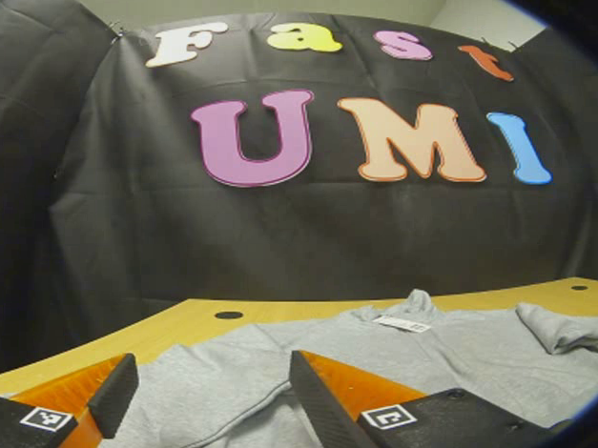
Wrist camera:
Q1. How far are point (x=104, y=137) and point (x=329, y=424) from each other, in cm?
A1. 88.6 cm

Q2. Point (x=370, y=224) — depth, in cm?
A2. 73.2 cm

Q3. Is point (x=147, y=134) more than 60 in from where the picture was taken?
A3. no

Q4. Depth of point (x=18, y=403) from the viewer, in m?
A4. 0.043 m

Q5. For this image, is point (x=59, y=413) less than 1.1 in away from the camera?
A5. no

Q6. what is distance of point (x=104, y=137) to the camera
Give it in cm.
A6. 68.8 cm

